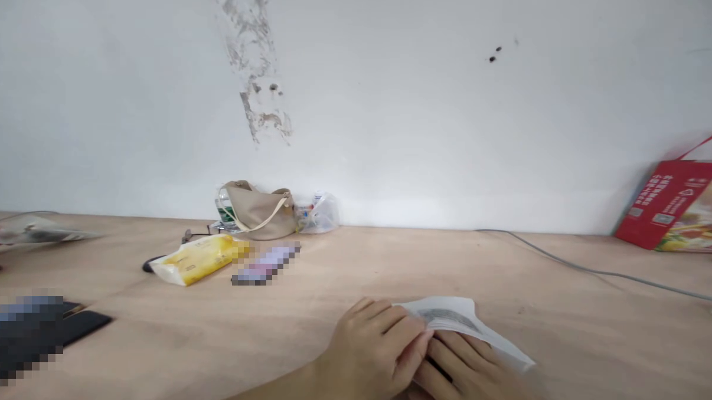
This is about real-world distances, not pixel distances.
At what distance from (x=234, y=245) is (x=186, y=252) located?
3.51 inches

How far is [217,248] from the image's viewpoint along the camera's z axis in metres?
0.474

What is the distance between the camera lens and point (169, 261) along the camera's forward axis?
0.415m

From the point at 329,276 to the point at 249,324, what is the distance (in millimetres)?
154

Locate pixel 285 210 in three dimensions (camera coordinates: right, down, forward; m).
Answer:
(-0.210, 0.042, 0.580)

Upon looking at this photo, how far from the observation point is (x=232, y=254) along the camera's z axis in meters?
0.484

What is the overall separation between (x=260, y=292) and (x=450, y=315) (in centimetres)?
34.2

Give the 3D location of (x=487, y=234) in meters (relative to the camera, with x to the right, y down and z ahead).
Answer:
(0.412, 0.142, 0.546)

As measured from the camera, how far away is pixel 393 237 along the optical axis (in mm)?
576

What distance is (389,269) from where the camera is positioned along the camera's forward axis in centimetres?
40.6

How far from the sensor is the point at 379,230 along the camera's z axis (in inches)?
25.65

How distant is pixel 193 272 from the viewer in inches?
16.27

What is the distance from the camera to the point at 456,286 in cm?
34.0

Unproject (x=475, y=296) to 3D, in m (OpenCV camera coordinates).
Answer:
(0.214, 0.232, 0.313)

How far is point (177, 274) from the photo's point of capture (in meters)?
0.401
